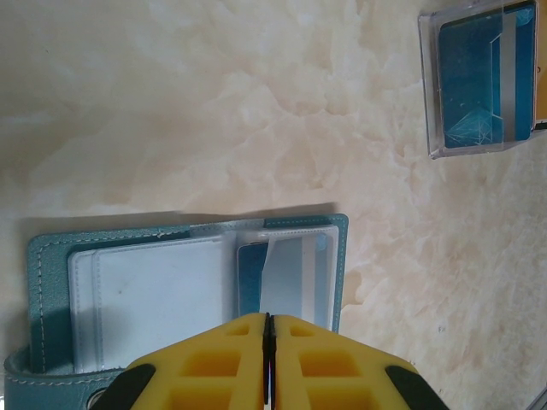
what depth is the spot at pixel [215, 292] at
(A) 151 millimeters
(B) 90 millimeters
A
Taking the spot at pixel [119, 202] as the closer one, how much farther is the spot at pixel [472, 165]?
(A) 643 millimeters
(B) 184 millimeters
(C) 344 millimeters
(D) 1201 millimeters
B
Give me the range from the camera to the spot at pixel [53, 201].
(A) 44 millimeters
(B) 73 millimeters
(C) 119 millimeters
C
Is it more than 70 millimeters from the camera to the spot at pixel [60, 338]?
(A) Yes
(B) No
A
The spot at pixel [485, 112] — depth?
(A) 464 millimeters
(B) 242 millimeters
(C) 889 millimeters
(D) 1702 millimeters
B
Measure how far the spot at pixel [60, 338] and the spot at pixel [485, 112] are from each other.
(A) 288 millimeters
(B) 891 millimeters
(C) 507 millimeters
(D) 1567 millimeters
A
Less than 100 millimeters between the lens and the spot at pixel [173, 84]?
(A) Yes
(B) No
B
